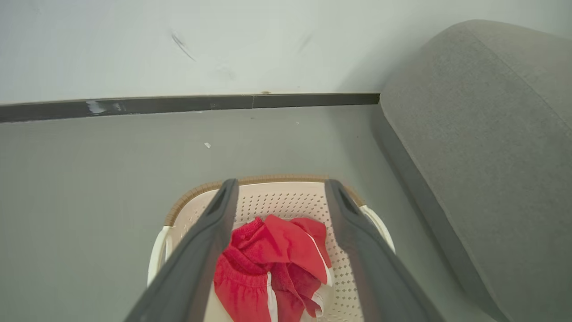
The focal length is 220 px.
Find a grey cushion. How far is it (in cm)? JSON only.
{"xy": [473, 121], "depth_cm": 37.4}
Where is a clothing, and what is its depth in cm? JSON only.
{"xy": [273, 280], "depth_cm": 37.7}
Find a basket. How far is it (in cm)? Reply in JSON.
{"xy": [287, 196], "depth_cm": 40.7}
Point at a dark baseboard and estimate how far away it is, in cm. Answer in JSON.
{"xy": [110, 106], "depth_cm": 49.1}
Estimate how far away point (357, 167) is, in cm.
61.1
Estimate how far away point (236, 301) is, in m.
0.342
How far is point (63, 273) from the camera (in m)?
0.341
